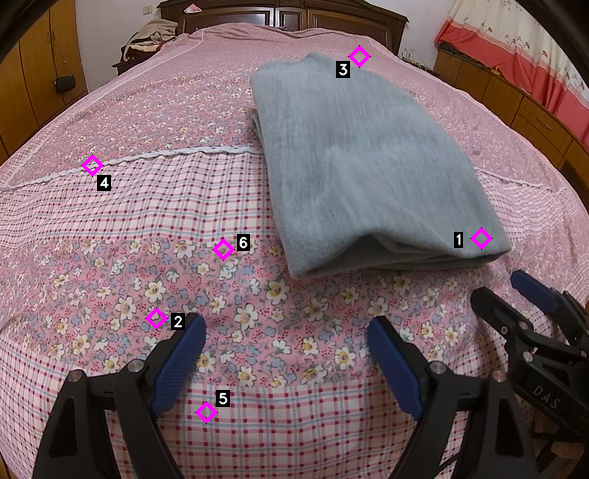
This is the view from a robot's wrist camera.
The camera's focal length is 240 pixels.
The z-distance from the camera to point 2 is ninety-three millimetres.
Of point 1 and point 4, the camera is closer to point 1.
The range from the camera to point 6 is one hundred fourteen millimetres.
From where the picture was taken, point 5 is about seventy-five millimetres away.
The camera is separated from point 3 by six hundred eighty-four millimetres.
